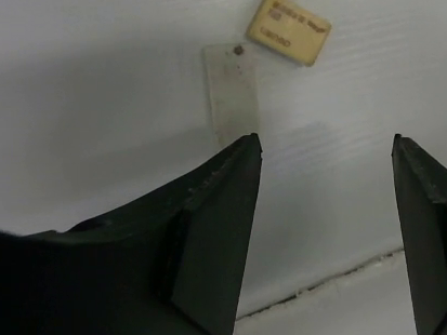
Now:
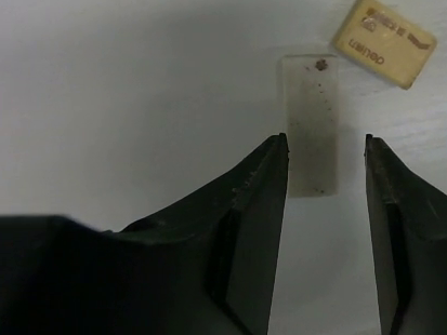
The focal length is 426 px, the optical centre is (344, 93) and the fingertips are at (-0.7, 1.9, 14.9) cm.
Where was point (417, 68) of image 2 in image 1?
[317, 48]
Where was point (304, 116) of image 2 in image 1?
[227, 95]
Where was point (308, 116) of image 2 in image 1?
[230, 95]
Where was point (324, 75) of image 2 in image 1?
[241, 58]
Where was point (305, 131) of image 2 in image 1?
[229, 107]
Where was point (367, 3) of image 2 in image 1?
out of view
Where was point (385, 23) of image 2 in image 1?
[288, 13]
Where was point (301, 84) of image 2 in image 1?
[223, 68]
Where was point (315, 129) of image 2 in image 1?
[238, 105]
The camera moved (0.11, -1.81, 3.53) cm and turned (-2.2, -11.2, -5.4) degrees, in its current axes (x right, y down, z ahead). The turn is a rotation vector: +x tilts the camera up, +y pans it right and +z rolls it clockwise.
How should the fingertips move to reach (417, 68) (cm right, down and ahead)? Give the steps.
In image 1: (317, 48)
Lens distortion: small
Corrected for the turn = (317, 48) rotated by (2.2, 11.2, 5.4) degrees = (406, 33)
Disparity in y = 33 - 68 = -35 px
Pixels from centre = 33 - 93 = -60 px
Depth = (focal length · move down - pixels from centre · move ahead) / disparity = (426 · (-1.81) - (-60) · 3.53) / (-35) = (-771.06 - (-211.8)) / (-35) = -559.26 / (-35) = 16.0 cm
Right of the camera = (x - centre x) · depth / focal length = (417 - 344) · 16.0 / 426 = 2.7 cm
Down from the camera = (y - centre y) · depth / focal length = (68 - 93) · 16.0 / 426 = -0.9 cm
Offset = (right, down, depth) - fingertips = (2.7, -0.9, 16.0) - (-0.7, 1.9, 14.9) = (3.4, -2.8, 1.1) cm
Is that point where the fingertips would close? no
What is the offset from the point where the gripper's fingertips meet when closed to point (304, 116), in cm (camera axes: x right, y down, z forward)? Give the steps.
In image 1: (227, 95)
Lens distortion: small
Corrected for the turn = (227, 95) rotated by (2.2, 11.2, 5.4) degrees = (314, 72)
Disparity in y = 72 - 116 = -44 px
Pixels from centre = 72 - 93 = -21 px
Depth = (focal length · move down - pixels from centre · move ahead) / disparity = (426 · (-1.81) - (-21) · 3.53) / (-44) = (-771.06 - (-74.13)) / (-44) = -696.93 / (-44) = 15.8 cm
Right of the camera = (x - centre x) · depth / focal length = (304 - 344) · 15.8 / 426 = -1.5 cm
Down from the camera = (y - centre y) · depth / focal length = (116 - 93) · 15.8 / 426 = 0.9 cm
Offset = (right, down, depth) - fingertips = (-1.5, 0.9, 15.8) - (-0.7, 1.9, 14.9) = (-0.8, -1.0, 0.9) cm
Is that point where the fingertips would close? maybe
